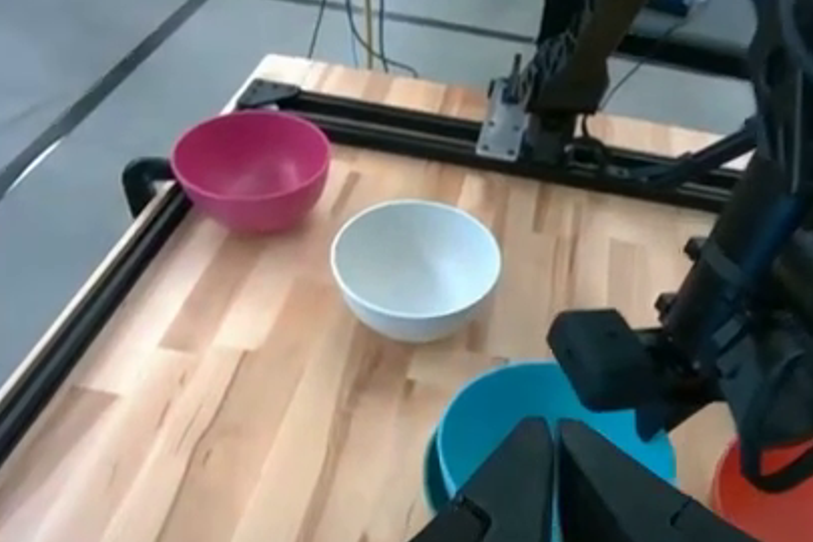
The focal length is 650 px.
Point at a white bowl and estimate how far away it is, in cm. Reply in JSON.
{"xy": [414, 247], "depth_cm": 63.3}
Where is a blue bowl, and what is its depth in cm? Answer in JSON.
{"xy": [516, 392], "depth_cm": 49.5}
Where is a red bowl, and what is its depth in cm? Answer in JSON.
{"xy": [253, 155], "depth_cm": 69.9}
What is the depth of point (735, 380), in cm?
33.8
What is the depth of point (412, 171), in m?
0.77
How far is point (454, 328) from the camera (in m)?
0.56
